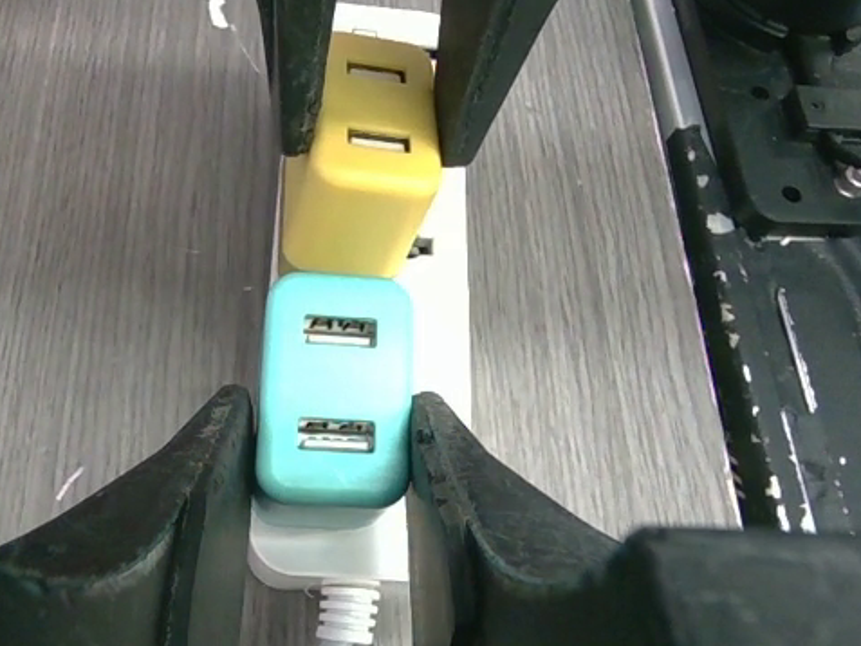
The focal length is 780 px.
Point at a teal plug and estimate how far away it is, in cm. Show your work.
Pixel: (334, 396)
Edges: (330, 506), (341, 277)
Apparent size = sqrt((341 - 330)**2 + (506 - 277)**2) = 229 px
Real size ~ 3.8 cm
Depth = focal length * real size / apparent size = 780 * 3.8 / 229 = 12.9 cm
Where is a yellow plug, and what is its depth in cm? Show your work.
Pixel: (361, 184)
Edges: (311, 150), (442, 166)
Apparent size = sqrt((442 - 311)**2 + (166 - 150)**2) = 132 px
Real size ~ 2.5 cm
Depth = focal length * real size / apparent size = 780 * 2.5 / 132 = 14.8 cm
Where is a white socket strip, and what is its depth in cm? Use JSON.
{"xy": [296, 554], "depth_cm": 14.7}
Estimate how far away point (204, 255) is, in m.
0.225
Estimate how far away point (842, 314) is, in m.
0.235
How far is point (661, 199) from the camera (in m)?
0.248
